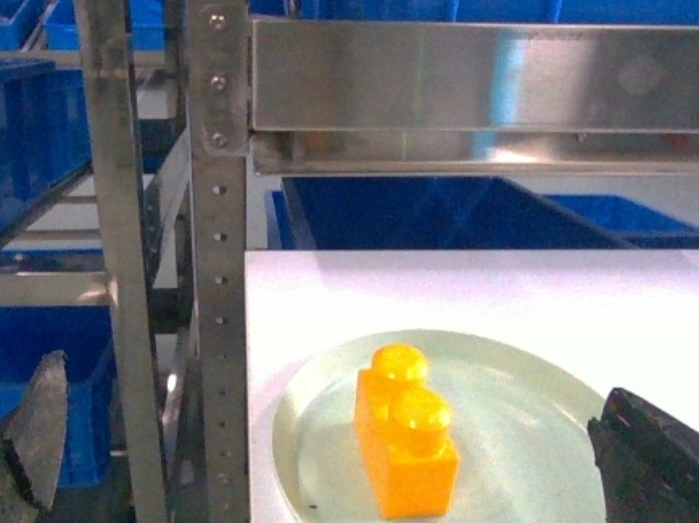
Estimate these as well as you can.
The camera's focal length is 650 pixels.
how far is the hand from the green plate at (527, 522) at the finger tips
A. 46.7 centimeters
B. 23.8 centimeters
=> B
